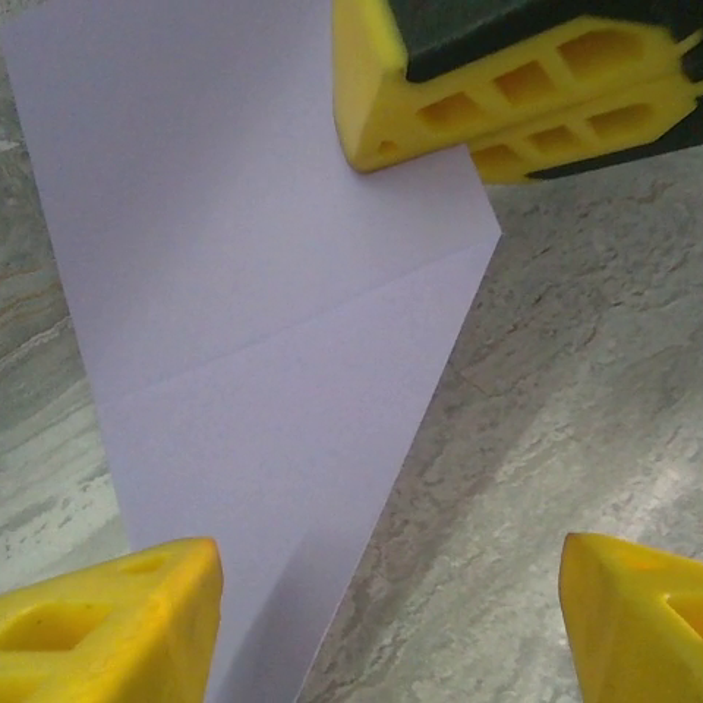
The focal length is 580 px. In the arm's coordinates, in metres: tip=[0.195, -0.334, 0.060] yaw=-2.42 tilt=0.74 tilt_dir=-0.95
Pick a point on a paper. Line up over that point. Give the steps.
Paper: at (271, 299)
Spot straight below the gripper: (372, 554)
Error right in the image ≈ -0.022 m
Error up in the image ≈ 0.052 m
Image right, in the arm's axes = (cos(yaw), sin(yaw)) = (cos(-2.42), sin(-2.42)) = (-0.751, -0.661)
Image up, in the arm's axes = (-sin(yaw), cos(yaw)) = (0.661, -0.751)
Move = error right * image right + error up * image up = -0.022 * (-0.751, -0.661) + 0.052 * (0.661, -0.751) = (0.051, -0.025) m
Goal = tip + move = (0.195, -0.334) + (0.051, -0.025) = (0.246, -0.359) m
Distance to move = sqrt(0.051^2 + (-0.025)^2) = 0.057 m
Lined up to begin with (within 0.02 m)? 0.057 >= 0.02, so no
